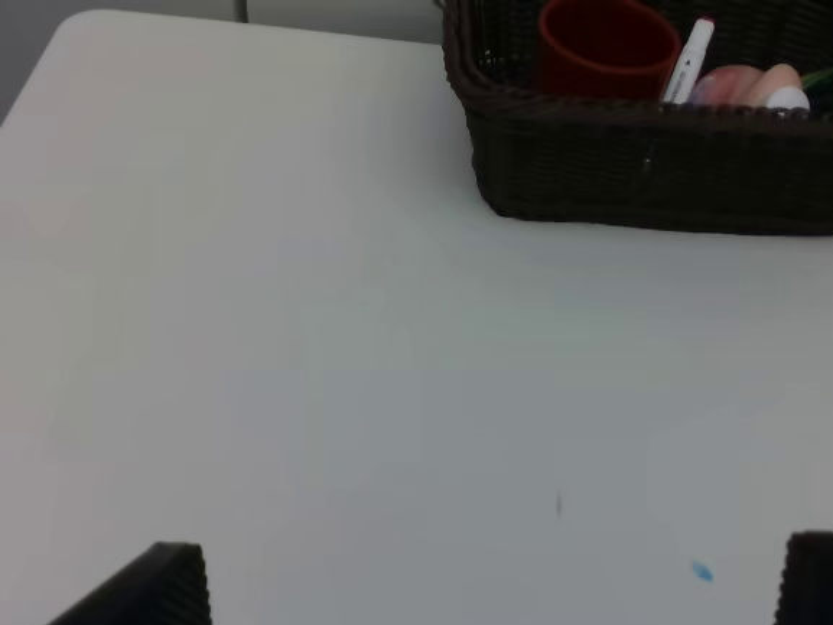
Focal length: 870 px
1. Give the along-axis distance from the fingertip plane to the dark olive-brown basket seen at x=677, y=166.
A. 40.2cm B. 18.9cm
A
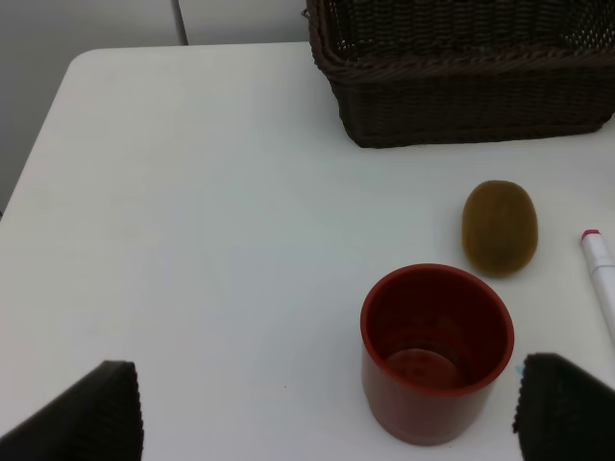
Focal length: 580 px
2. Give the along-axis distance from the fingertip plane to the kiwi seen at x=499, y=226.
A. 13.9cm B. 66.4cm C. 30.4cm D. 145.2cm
C
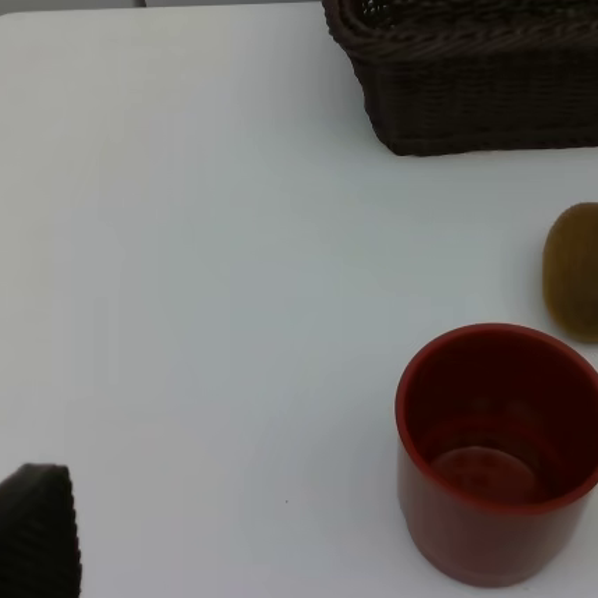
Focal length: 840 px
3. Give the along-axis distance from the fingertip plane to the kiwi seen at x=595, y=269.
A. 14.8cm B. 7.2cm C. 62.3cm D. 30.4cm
D
